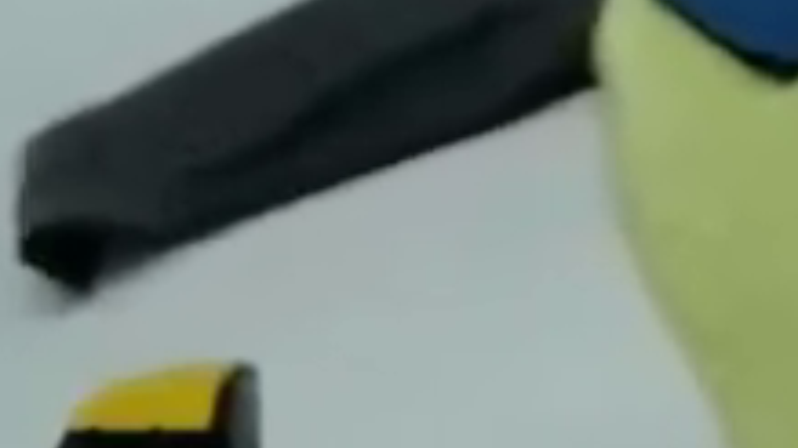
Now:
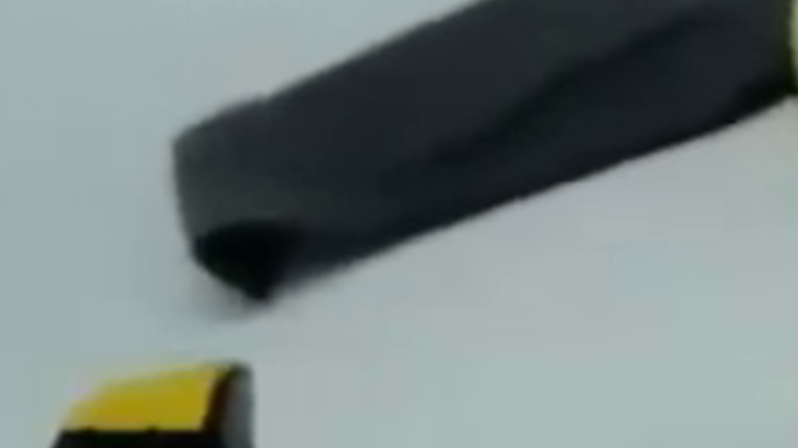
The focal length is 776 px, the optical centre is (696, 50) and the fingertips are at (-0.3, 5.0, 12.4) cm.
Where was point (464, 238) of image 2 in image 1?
[269, 230]
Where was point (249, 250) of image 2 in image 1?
[69, 246]
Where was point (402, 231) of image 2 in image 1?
[211, 224]
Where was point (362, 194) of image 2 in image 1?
[172, 191]
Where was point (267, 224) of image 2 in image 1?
[90, 220]
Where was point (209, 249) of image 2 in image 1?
[32, 246]
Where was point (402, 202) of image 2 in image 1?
[210, 197]
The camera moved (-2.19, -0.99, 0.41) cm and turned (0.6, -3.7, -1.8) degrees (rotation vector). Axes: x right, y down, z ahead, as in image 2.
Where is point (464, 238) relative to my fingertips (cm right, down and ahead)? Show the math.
In image 1: (269, 230)
Lens distortion: too large to triangulate
Depth by eye ≈ 26.5 cm
Right of the camera ≈ -8.4 cm
Down from the camera ≈ 6.8 cm
Offset = (right, down, depth) - fingertips = (-8.4, 6.8, 26.5) - (-0.3, 5.0, 12.4) = (-8.1, 1.8, 14.1) cm
Is that point where the fingertips would close? no
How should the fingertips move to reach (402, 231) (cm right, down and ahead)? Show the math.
In image 1: (211, 224)
Lens distortion: too large to triangulate
Depth by eye ≈ 26.5 cm
Right of the camera ≈ -10.8 cm
Down from the camera ≈ 6.6 cm
Offset = (right, down, depth) - fingertips = (-10.8, 6.6, 26.5) - (-0.3, 5.0, 12.4) = (-10.5, 1.6, 14.1) cm
Is that point where the fingertips would close? no
